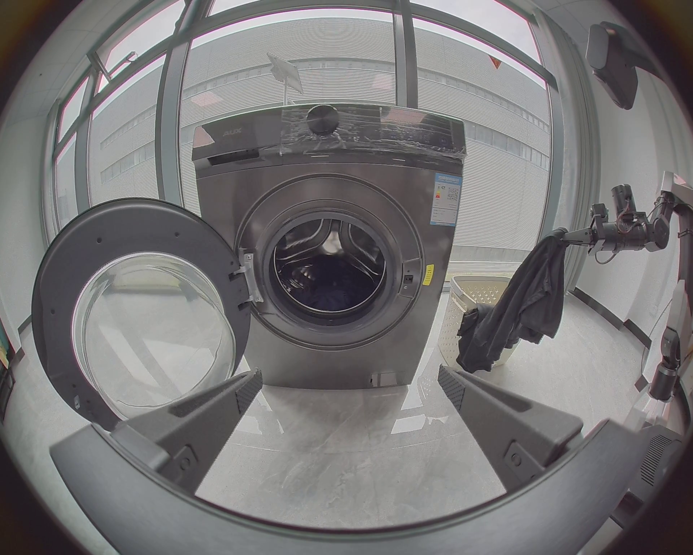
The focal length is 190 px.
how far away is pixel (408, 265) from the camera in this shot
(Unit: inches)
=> 16.8 inches
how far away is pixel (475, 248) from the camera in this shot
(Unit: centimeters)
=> 126.0 centimeters
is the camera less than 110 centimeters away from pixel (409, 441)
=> yes
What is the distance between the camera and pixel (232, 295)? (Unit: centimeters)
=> 36.6 centimeters
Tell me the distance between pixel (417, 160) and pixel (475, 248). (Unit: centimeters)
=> 127.2 centimeters
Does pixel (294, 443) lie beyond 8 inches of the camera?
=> yes
